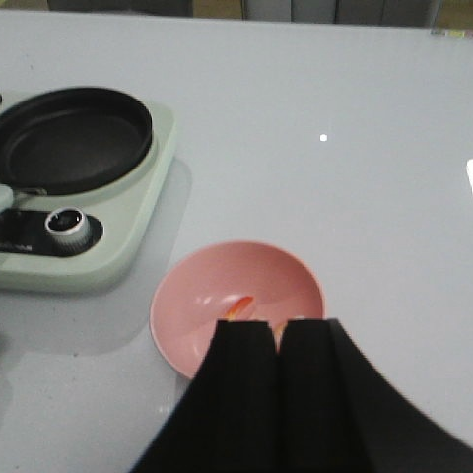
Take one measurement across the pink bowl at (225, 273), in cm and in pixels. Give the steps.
Physical size ≈ 13.2 cm
Edges: (152, 333), (303, 264)
Apparent size = √((303 − 152)² + (333 − 264)²) = 166 px
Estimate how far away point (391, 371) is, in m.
0.404
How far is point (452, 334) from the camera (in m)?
0.429
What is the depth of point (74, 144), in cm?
51.7
